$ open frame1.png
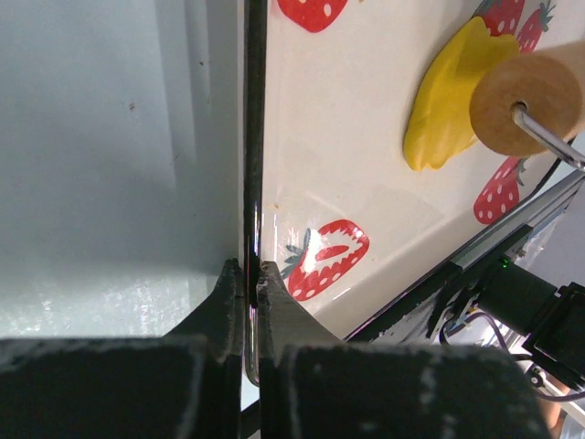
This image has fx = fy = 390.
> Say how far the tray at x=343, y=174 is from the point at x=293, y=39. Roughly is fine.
~0.07 m.
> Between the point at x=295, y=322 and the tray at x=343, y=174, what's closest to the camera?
The point at x=295, y=322.
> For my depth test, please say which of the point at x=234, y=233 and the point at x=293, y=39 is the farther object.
The point at x=234, y=233.
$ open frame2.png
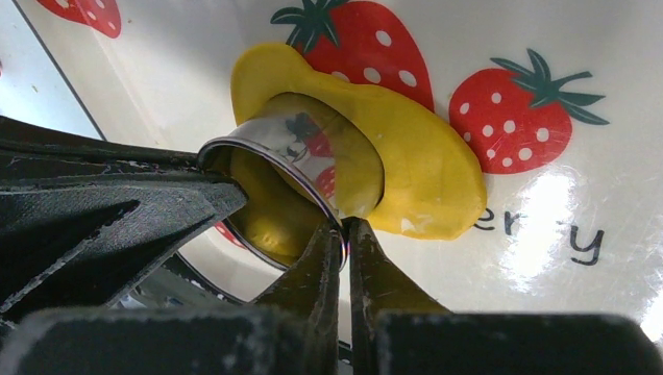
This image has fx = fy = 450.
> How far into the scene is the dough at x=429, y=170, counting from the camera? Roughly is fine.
~0.14 m.
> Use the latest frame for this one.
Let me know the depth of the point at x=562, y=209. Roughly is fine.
~0.13 m.
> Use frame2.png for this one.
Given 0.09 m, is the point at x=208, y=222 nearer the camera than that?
No.
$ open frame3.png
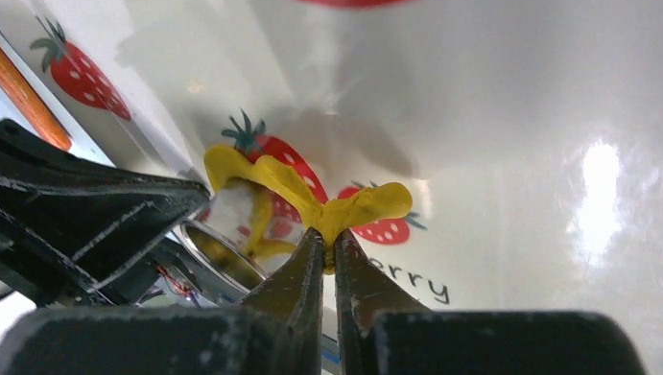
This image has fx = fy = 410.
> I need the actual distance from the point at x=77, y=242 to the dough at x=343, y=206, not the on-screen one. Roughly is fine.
~0.17 m.
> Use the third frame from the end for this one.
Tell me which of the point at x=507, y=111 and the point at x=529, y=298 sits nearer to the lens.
The point at x=507, y=111.
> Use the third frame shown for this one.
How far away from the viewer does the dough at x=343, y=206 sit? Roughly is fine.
~0.14 m.
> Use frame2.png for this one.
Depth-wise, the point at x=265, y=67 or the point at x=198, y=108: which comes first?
The point at x=265, y=67.
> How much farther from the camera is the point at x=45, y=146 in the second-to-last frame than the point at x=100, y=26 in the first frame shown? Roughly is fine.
0.06 m.
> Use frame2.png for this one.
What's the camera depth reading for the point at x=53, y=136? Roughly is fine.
~0.15 m.
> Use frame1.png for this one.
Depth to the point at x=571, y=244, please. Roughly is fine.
~0.68 m.
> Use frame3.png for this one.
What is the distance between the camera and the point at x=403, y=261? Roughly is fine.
~0.17 m.
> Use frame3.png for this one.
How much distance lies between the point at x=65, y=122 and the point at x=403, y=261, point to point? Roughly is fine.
~0.33 m.
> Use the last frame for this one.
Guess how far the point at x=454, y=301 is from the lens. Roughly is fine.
~0.17 m.
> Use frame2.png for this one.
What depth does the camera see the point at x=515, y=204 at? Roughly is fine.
~0.14 m.
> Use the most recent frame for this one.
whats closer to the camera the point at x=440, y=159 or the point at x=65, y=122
The point at x=440, y=159.
